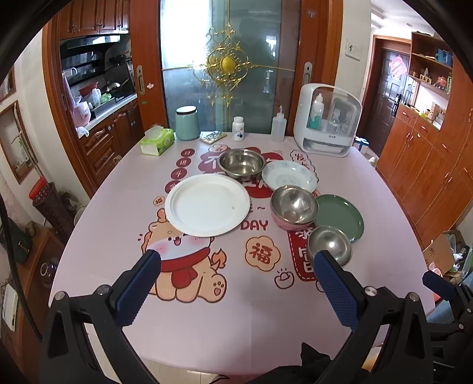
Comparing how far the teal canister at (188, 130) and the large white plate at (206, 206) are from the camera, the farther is the teal canister.
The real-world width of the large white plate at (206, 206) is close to 22.9 centimeters.
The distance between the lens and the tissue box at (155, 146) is 64.4 centimeters.
